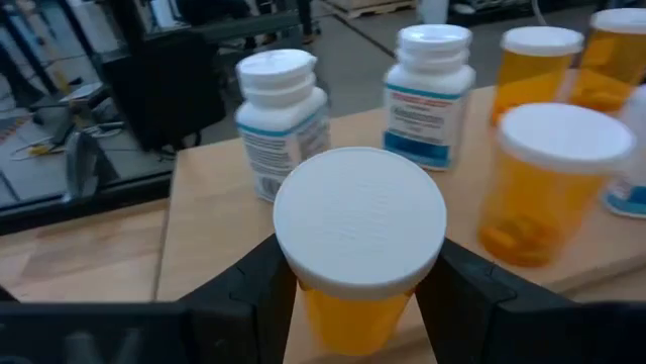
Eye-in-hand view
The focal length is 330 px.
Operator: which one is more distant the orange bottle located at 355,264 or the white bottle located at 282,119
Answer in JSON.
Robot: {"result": "white bottle"}
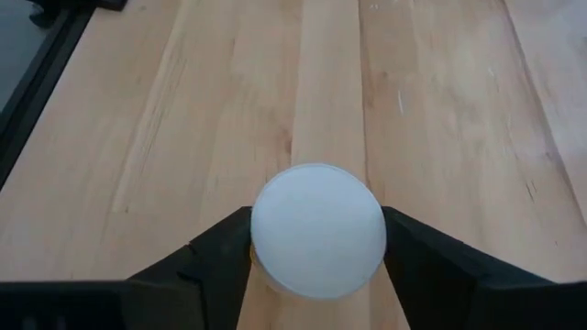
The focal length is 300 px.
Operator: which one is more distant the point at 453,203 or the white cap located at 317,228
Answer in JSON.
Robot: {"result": "point at 453,203"}
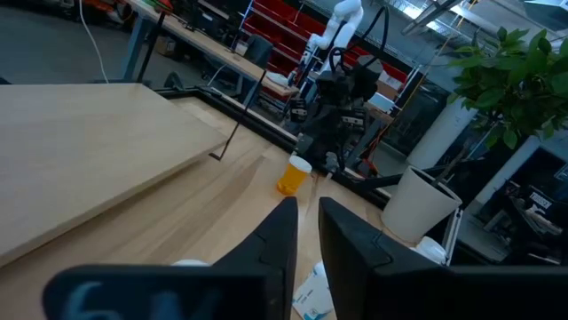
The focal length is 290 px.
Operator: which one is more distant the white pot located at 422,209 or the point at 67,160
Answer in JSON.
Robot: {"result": "white pot located at 422,209"}
